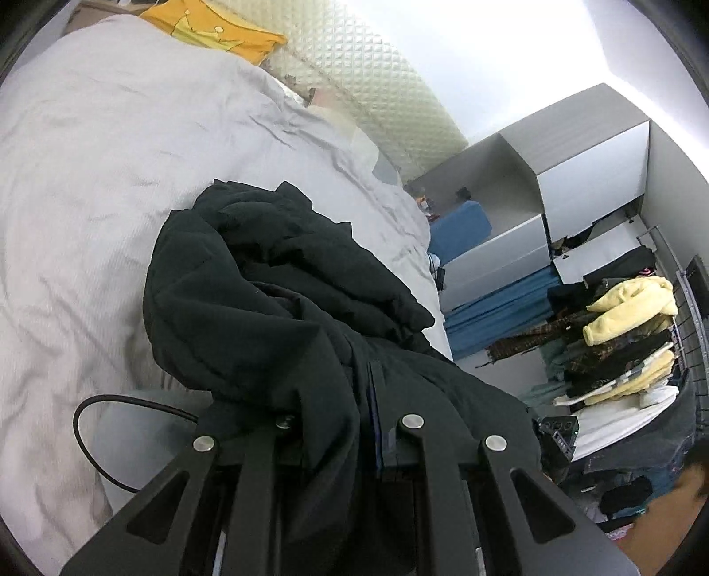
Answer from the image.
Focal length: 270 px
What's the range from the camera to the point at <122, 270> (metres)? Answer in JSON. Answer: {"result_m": 0.27}
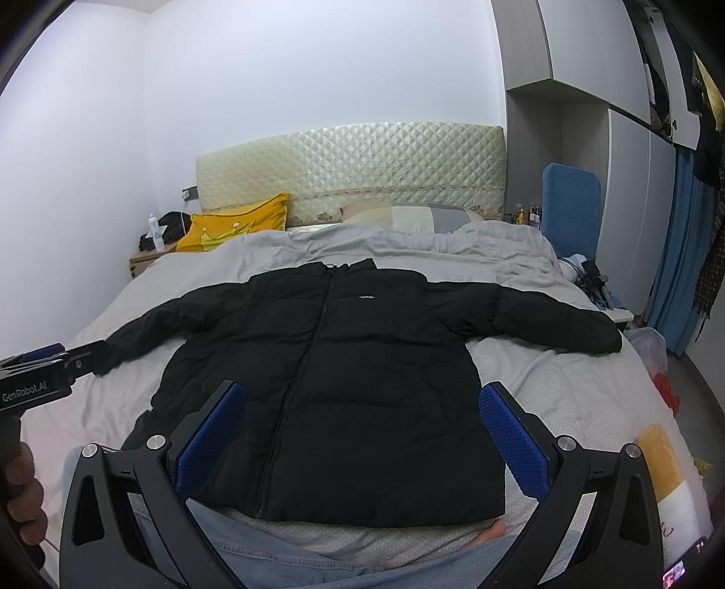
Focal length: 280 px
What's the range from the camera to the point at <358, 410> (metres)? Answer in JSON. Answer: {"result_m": 0.35}
